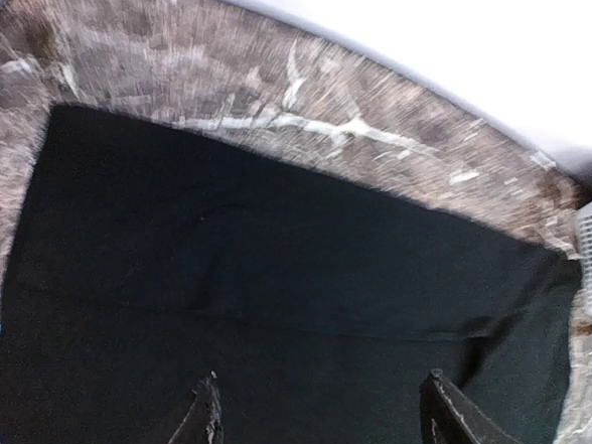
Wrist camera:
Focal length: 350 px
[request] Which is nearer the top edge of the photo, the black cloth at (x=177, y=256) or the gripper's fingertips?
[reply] the black cloth at (x=177, y=256)
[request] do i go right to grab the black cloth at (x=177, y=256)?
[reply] no
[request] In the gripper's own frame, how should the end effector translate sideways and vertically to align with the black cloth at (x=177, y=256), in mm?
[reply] left 95mm, down 31mm
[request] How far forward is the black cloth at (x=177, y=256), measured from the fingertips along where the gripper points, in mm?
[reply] about 125mm
